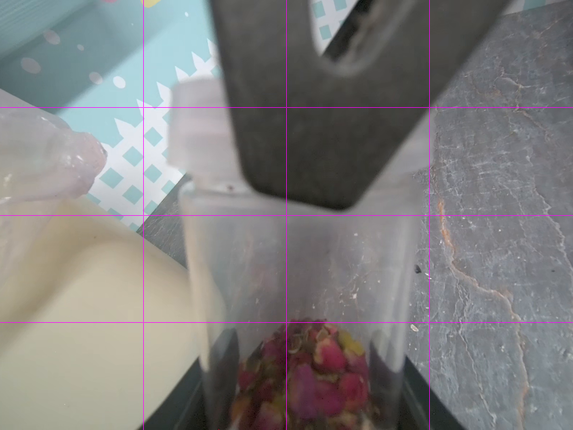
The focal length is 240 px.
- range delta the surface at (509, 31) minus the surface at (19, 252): 22.7 centimeters.
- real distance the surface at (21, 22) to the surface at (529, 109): 75.1 centimeters.
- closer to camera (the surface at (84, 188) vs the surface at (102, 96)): The surface at (84, 188).
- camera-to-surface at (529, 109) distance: 26.5 centimeters.
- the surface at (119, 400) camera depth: 20.5 centimeters.
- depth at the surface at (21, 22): 41.0 centimeters.
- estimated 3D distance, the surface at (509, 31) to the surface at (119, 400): 66.7 centimeters.
